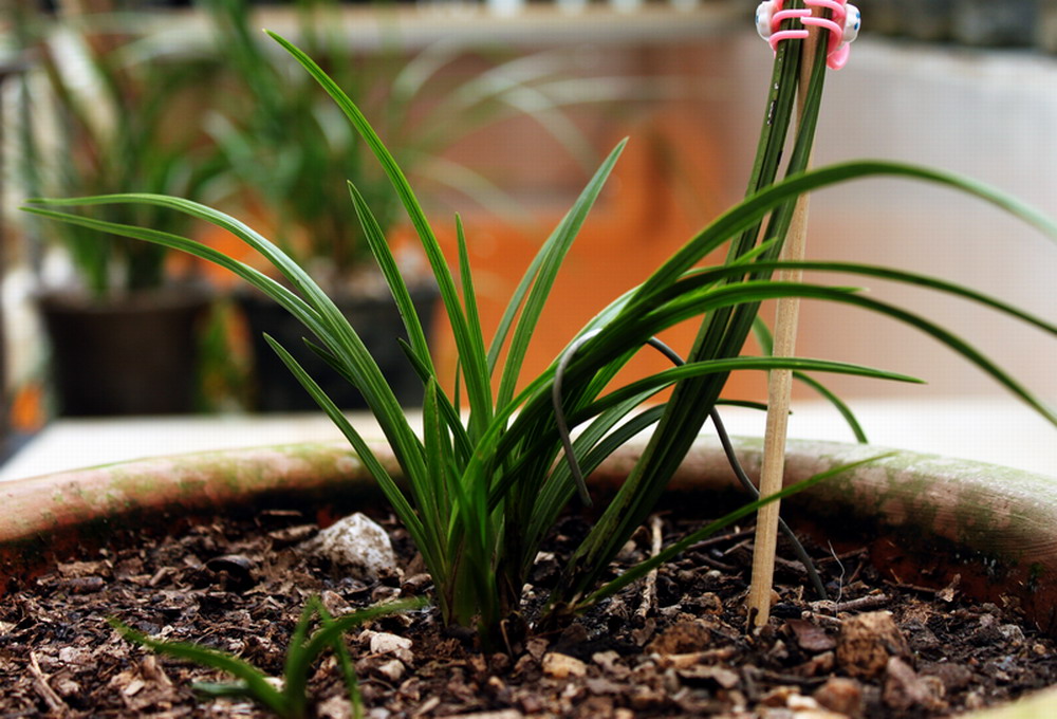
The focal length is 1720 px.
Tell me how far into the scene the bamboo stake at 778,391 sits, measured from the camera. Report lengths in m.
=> approx. 0.70 metres
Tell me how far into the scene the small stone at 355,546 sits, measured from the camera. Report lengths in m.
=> approx. 0.76 metres
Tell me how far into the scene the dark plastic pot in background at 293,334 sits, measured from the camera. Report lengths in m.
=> approx. 1.30 metres
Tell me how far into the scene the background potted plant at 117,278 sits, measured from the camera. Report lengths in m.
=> approx. 1.43 metres
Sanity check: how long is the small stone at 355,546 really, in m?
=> approx. 0.04 metres
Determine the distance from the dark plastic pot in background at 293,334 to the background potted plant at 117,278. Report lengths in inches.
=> approx. 8 inches
